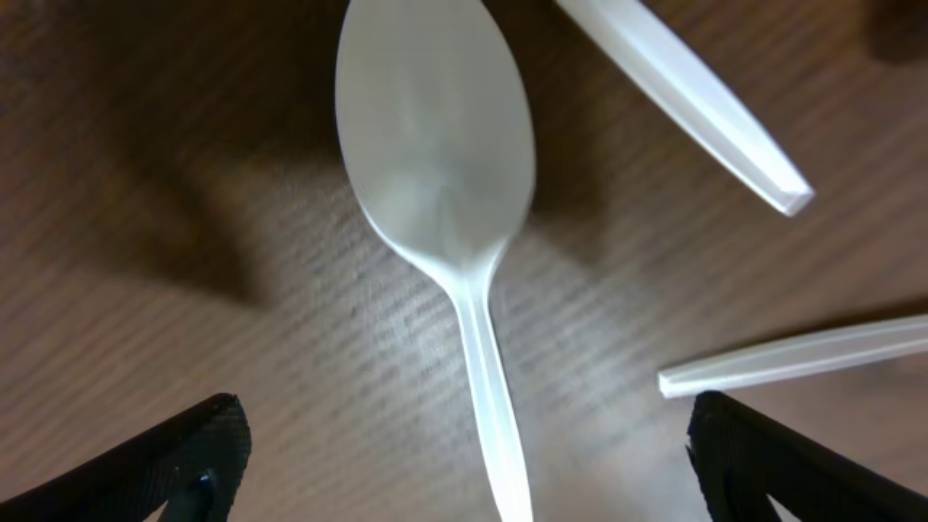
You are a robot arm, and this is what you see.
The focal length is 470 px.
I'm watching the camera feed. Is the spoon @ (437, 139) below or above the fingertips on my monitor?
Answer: In the image, the spoon @ (437, 139) is above the fingertips.
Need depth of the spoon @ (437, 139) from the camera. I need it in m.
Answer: I'd say 0.103 metres.
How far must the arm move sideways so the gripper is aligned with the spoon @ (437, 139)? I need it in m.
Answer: About 0.005 metres to the left, I think.
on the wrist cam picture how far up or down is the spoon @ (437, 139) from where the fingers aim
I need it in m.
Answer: Around 0.052 metres up, I think.
